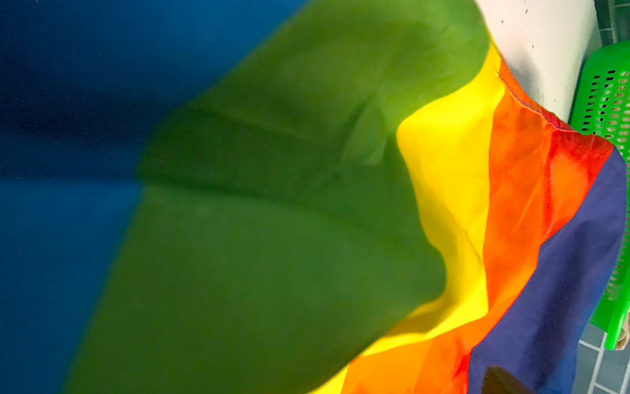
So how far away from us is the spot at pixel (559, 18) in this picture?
Approximately 292 millimeters

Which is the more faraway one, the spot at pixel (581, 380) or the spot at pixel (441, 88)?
The spot at pixel (581, 380)

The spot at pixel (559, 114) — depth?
Approximately 360 millimeters

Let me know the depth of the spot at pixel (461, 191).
Approximately 152 millimeters

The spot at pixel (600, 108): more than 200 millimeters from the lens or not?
Yes

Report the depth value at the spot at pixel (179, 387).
Approximately 76 millimeters

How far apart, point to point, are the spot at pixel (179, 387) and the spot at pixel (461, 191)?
Approximately 138 millimeters

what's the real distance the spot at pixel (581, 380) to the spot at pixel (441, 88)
Approximately 813 millimeters

